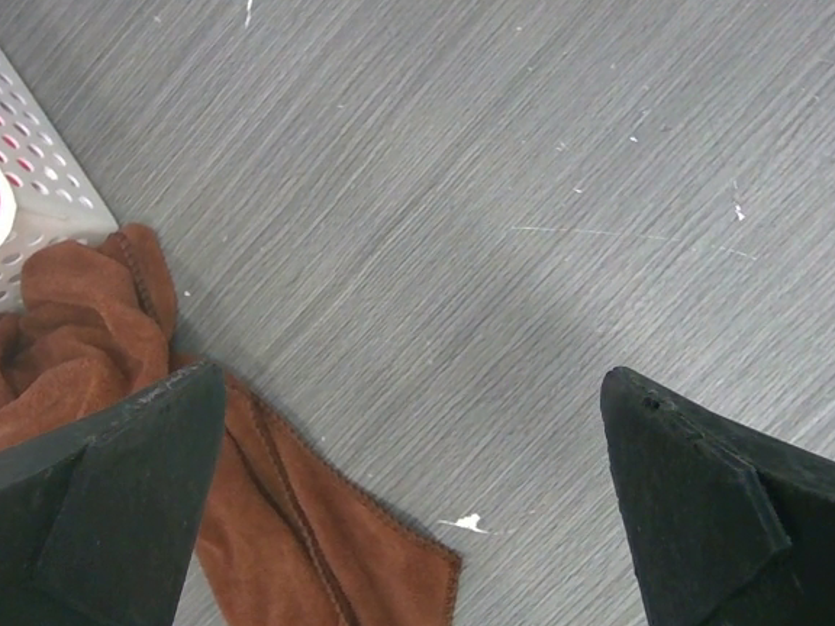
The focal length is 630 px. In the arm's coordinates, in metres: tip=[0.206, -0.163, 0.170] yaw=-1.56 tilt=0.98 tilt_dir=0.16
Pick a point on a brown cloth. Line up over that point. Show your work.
Brown cloth: pixel (321, 573)
Going straight down, the gripper lands at: (485, 363)
Offset right in the image ≈ -0.077 m
Offset up in the image ≈ -0.098 m
Image right, in the arm's axes = (cos(yaw), sin(yaw)) = (cos(-1.56), sin(-1.56)) = (0.011, -1.000)
Image up, in the arm's axes = (-sin(yaw), cos(yaw)) = (1.000, 0.011)
Move = offset right × image right + offset up × image up = -0.077 × (0.011, -1.000) + (-0.098) × (1.000, 0.011) = (-0.099, 0.076) m
New position = tip + move = (0.206, -0.163) + (-0.099, 0.076) = (0.107, -0.087) m
Distance to move = √((-0.099)² + 0.076²) = 0.125 m
Lined up before the move (within 0.02 m)? 0.125 ≥ 0.02, so no
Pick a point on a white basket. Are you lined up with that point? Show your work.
White basket: pixel (52, 210)
Going straight down, the gripper lands at: (485, 363)
Offset right in the image ≈ -0.197 m
Offset up in the image ≈ 0.072 m
Image right, in the arm's axes = (cos(yaw), sin(yaw)) = (cos(-1.56), sin(-1.56)) = (0.011, -1.000)
Image up, in the arm's axes = (-sin(yaw), cos(yaw)) = (1.000, 0.011)
Move = offset right × image right + offset up × image up = -0.197 × (0.011, -1.000) + 0.072 × (1.000, 0.011) = (0.070, 0.198) m
New position = tip + move = (0.206, -0.163) + (0.070, 0.198) = (0.276, 0.035) m
Distance to move = √(0.070² + 0.198²) = 0.210 m
Lined up (within 0.02 m)? 0.210 ≥ 0.02, so no
